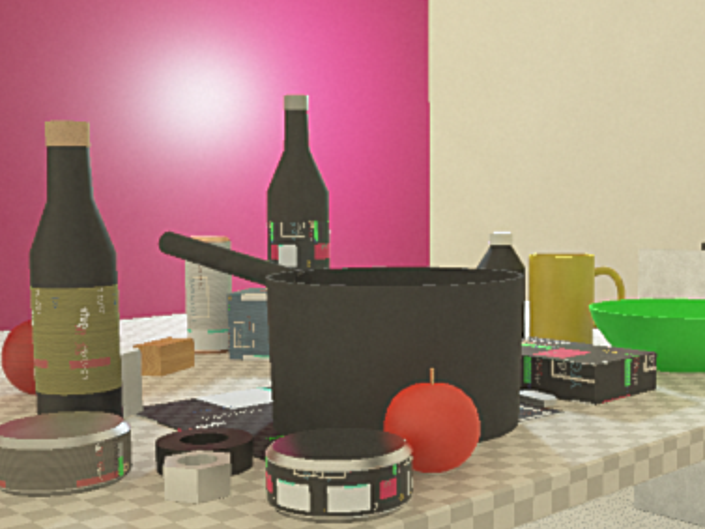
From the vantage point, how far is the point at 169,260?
1511mm

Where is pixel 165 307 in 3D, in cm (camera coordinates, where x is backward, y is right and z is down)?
(-150.9, -28.7, 6.7)

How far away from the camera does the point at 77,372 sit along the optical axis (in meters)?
0.690

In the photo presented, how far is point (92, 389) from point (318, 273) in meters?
0.220

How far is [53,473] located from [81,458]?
0.018 metres

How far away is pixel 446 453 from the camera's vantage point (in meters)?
0.591

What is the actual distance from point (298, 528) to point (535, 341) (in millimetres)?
484

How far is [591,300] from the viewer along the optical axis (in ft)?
3.633

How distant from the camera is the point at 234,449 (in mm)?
618

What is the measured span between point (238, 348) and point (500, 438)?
0.442 metres

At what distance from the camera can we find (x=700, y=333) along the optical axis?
0.901 meters

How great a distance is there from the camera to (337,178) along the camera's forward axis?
5.627 feet

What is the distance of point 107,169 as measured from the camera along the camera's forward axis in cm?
144.1

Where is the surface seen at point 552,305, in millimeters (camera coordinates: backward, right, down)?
(-1096, 229, 47)
